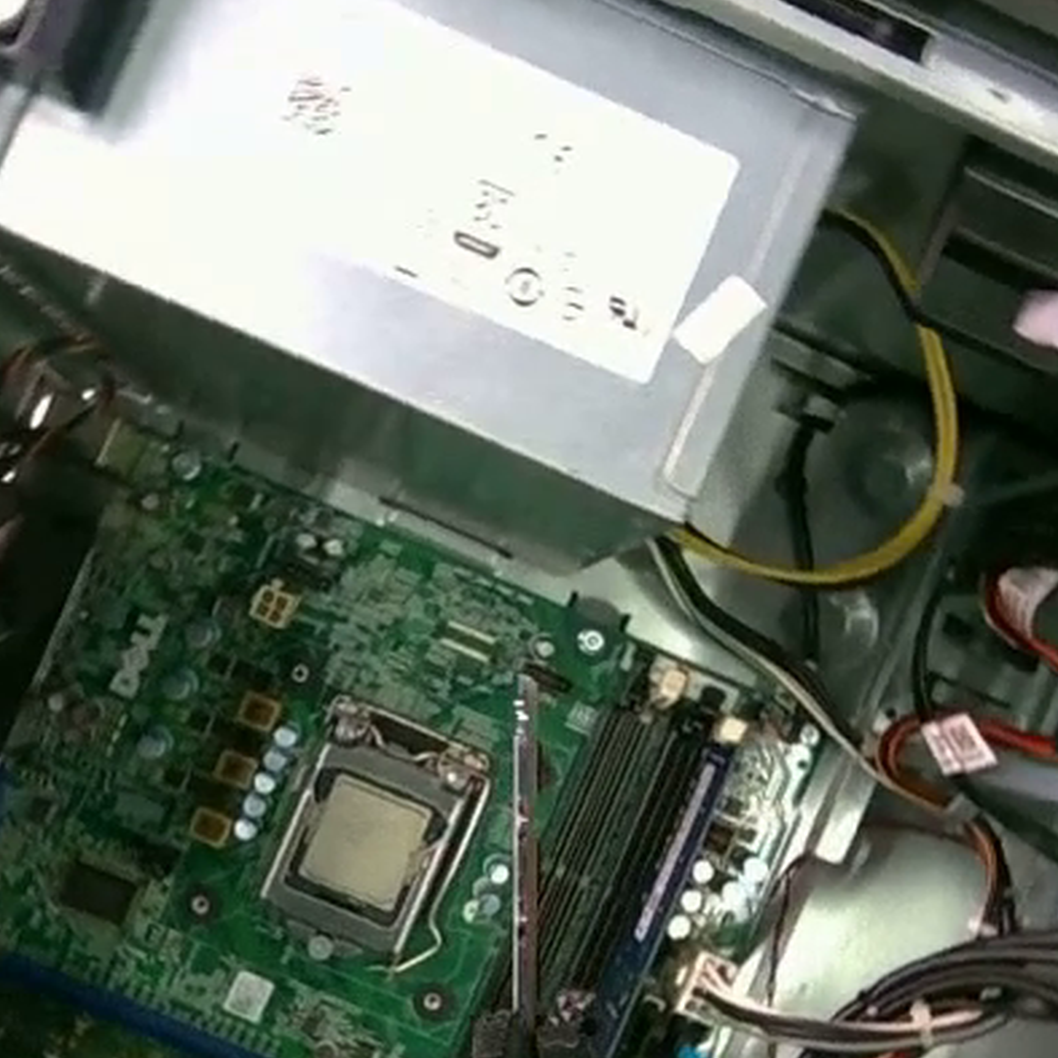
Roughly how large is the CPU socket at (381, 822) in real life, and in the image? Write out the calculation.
Real size ≈ 6.7 cm
Endpoints: (337, 939), (418, 728)
Size in the image = √((418 - 337)² + (939 - 728)²) = 226 px
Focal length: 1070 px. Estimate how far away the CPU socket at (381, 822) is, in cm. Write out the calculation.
Depth = focal length × real size / size in the image = 1070 × 6.7 / 226 = 31.7 cm
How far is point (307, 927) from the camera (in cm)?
31.7
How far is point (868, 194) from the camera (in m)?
0.231
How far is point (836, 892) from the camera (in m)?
0.343
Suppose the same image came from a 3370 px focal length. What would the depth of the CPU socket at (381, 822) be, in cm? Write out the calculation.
Depth = focal length × real size / size in the image = 3370 × 6.7 / 226 = 99.9 cm
